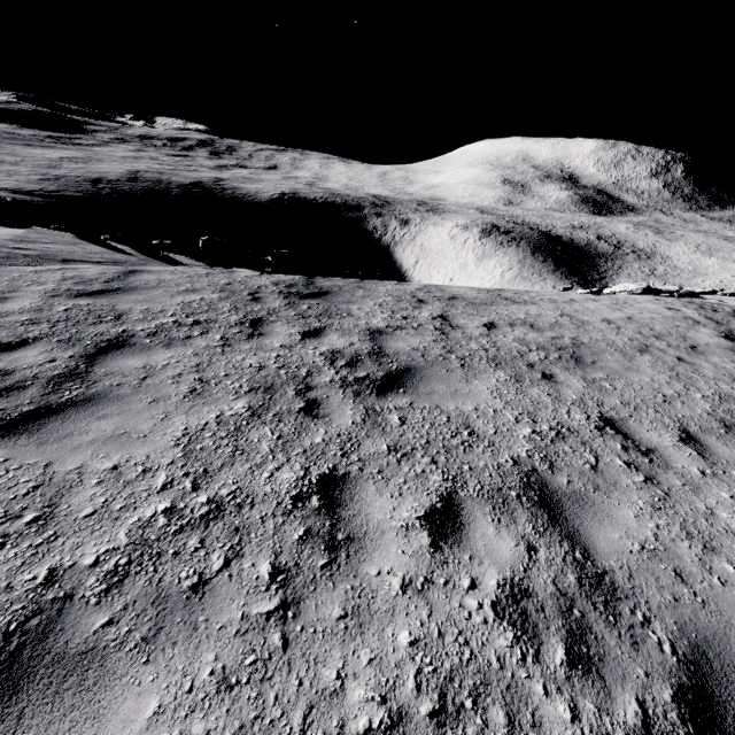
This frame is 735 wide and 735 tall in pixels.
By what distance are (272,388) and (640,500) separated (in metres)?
4.32

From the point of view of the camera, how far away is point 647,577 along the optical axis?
3.02 metres

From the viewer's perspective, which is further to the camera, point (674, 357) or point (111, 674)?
point (674, 357)

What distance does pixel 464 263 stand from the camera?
76250 millimetres

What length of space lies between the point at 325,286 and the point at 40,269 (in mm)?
5973

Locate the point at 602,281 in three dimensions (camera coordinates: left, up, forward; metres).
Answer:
(-46.21, 16.84, 72.31)

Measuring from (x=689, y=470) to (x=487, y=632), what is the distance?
12.0 ft

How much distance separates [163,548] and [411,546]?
188 centimetres

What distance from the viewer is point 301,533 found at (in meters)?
2.95

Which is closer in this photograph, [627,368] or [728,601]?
[728,601]

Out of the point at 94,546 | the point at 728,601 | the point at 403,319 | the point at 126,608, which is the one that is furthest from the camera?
the point at 403,319

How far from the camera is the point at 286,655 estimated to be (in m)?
2.21

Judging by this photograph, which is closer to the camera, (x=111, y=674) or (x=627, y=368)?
(x=111, y=674)

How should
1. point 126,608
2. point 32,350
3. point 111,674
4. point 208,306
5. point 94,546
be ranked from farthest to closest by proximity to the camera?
point 208,306
point 32,350
point 94,546
point 126,608
point 111,674

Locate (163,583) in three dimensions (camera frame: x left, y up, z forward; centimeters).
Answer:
(137, -146, 247)

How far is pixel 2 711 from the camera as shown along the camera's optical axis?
1.84 m

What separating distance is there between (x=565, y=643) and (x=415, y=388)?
326 centimetres

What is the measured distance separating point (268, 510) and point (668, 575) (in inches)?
133

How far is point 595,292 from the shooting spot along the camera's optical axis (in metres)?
17.9

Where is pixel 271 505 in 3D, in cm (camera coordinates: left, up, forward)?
(82, -119, 315)

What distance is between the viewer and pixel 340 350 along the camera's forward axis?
19.8 ft

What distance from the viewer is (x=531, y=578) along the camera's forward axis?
2875 millimetres

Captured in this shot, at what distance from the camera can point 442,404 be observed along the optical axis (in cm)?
498
